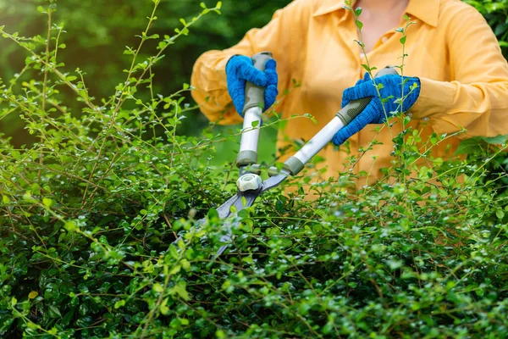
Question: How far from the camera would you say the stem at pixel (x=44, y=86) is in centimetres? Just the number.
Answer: 148

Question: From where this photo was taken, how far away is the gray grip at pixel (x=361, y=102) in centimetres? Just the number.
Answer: 154

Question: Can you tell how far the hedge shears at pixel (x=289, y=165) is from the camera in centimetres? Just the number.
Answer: 142

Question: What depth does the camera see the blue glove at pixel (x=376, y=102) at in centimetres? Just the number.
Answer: 153

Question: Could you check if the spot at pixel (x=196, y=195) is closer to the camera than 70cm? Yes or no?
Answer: no

